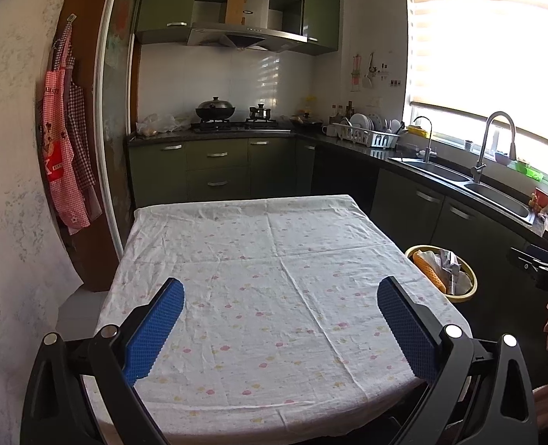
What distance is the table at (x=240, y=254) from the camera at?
It's roughly 18.2 in from the lens.
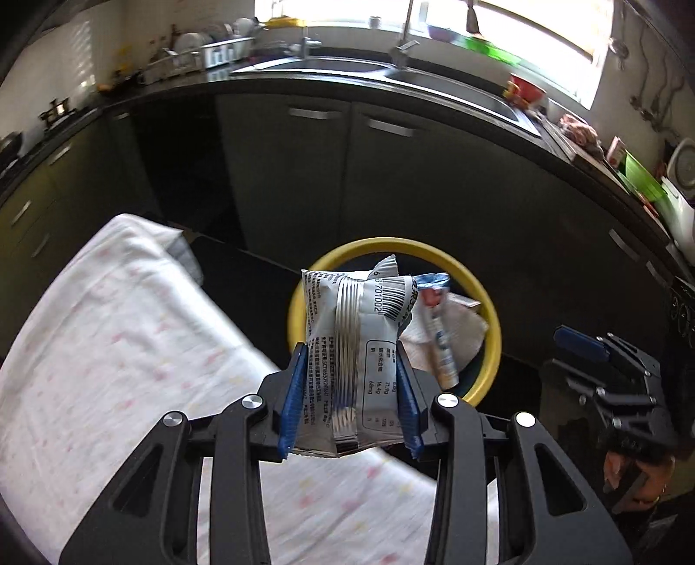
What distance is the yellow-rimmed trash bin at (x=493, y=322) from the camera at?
It's roughly 10.8 in from the lens.
